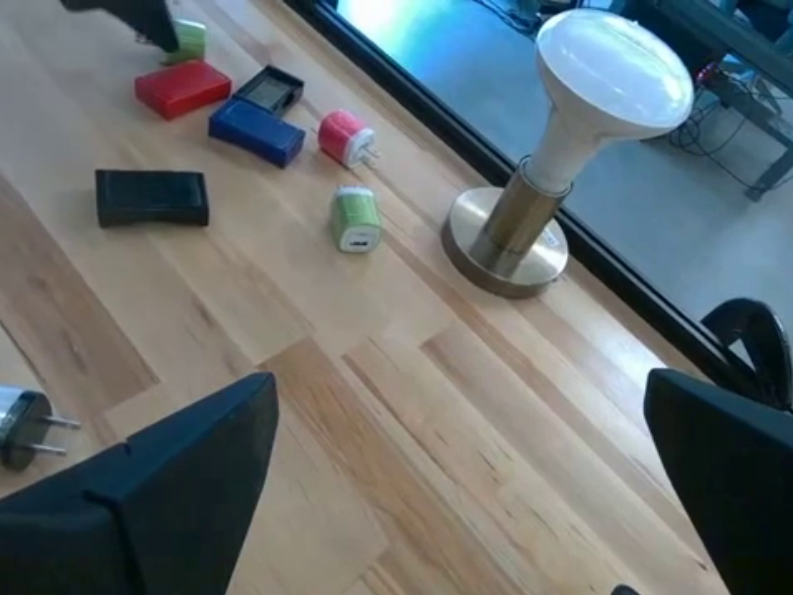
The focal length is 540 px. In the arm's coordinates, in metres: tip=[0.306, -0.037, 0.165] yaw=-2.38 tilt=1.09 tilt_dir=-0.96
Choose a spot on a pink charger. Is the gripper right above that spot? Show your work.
Pink charger: pixel (347, 135)
Where the gripper would land: (330, 586)
Gap right in the image ≈ -0.028 m (measured in the arm's xy plane; from this camera angle, the point appears right of the landing spot)
Gap up in the image ≈ 0.303 m
Image right, in the arm's axes = (cos(yaw), sin(yaw)) = (cos(-2.38), sin(-2.38)) = (-0.724, -0.690)
Image up, in the arm's axes = (-sin(yaw), cos(yaw)) = (0.690, -0.724)
Move = gap right × image right + gap up × image up = -0.028 × (-0.724, -0.690) + 0.303 × (0.690, -0.724) = (0.229, -0.200) m
New position = tip + move = (0.306, -0.037) + (0.229, -0.200) = (0.535, -0.237) m
Length of the move = √(0.229² + (-0.200)²) = 0.304 m
Lined up (within 0.02 m)? 0.304 ≥ 0.02, so no
